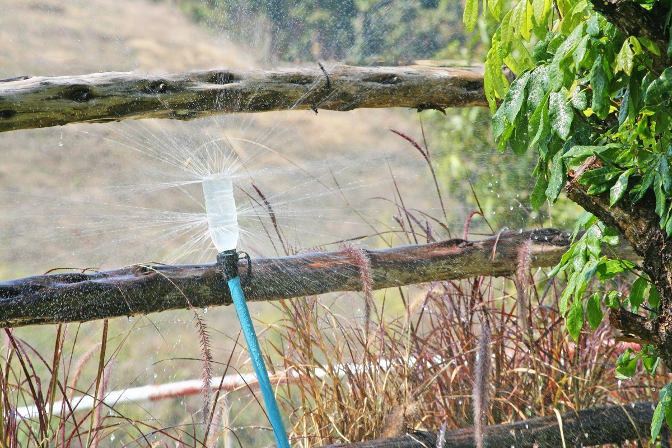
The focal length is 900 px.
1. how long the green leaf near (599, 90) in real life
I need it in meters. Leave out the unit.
0.11
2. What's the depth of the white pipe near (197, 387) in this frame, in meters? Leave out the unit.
2.66
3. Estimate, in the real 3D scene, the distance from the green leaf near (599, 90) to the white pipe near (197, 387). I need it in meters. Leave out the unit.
1.56
